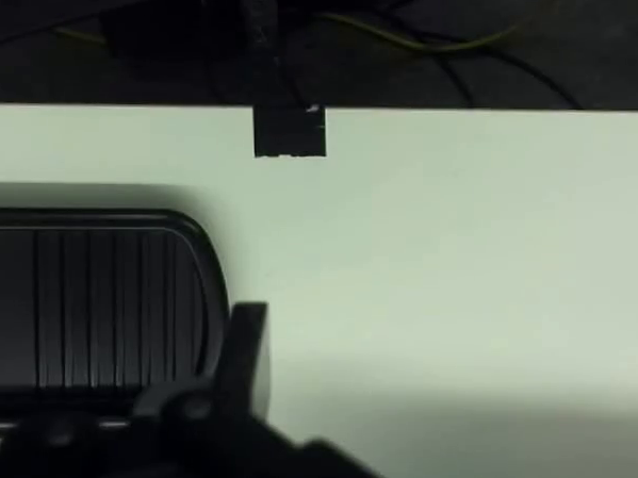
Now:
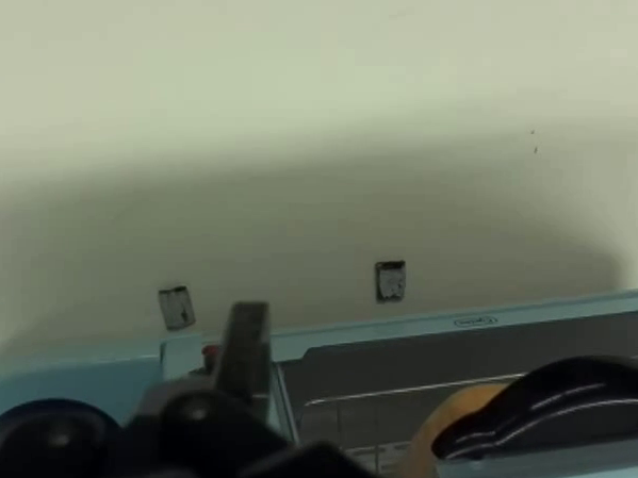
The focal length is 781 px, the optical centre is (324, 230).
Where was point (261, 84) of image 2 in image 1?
[605, 351]
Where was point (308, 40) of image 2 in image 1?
out of view
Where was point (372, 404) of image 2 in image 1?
out of view
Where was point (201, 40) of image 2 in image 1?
[569, 312]
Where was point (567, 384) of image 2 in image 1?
out of view
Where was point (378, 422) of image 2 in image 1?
out of view
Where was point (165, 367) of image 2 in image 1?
out of view
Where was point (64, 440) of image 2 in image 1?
on the gripper
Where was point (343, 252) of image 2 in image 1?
out of view
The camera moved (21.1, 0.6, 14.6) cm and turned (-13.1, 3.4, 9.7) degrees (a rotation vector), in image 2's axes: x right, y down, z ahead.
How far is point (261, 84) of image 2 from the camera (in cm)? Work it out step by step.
In image 1: (605, 351)
Lens distortion: small
Without the rotation = (605, 351) rotated by (13.1, -3.4, -9.7) degrees = (554, 127)
Shift in x = 554 − 261 = 293 px
Pixels from centre = 554 − 324 = 230 px
Depth = (focal length × move right − pixels from centre × move ahead) / shift = (781 × 21.1 − 230 × 14.6) / 293 = (16479.1 − 3358) / 293 = 13121.1 / 293 = 44.8 cm
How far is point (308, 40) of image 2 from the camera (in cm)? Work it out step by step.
In image 1: out of view, so can't triangulate
Depth by eye ≈ 44.4 cm
